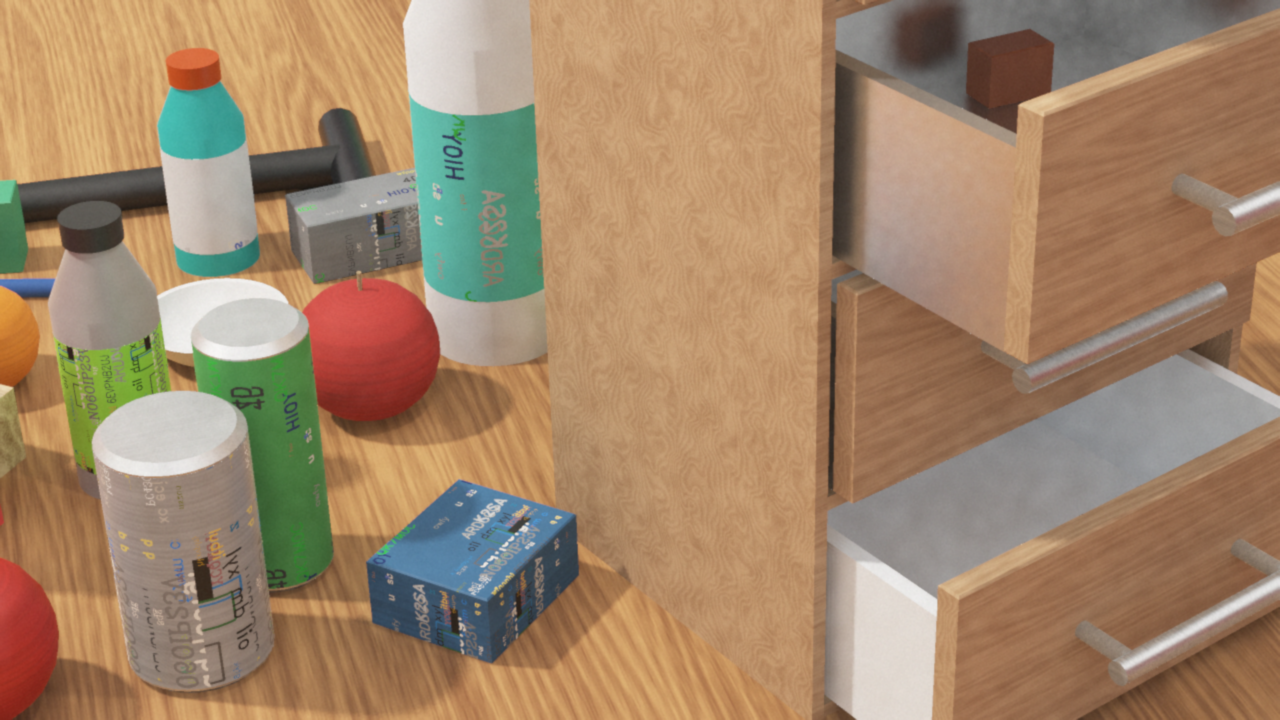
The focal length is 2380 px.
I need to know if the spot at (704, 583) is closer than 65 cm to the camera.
No
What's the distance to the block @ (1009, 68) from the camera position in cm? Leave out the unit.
102.6
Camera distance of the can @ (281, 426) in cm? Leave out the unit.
107.6
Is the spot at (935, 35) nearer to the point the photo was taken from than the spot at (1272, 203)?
No
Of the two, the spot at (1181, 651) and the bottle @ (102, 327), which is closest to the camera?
spot at (1181, 651)
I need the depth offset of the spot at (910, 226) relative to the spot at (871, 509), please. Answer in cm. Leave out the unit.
-27.3
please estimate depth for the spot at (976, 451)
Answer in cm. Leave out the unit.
119.6
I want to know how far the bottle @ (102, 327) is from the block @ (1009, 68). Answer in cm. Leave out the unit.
44.7
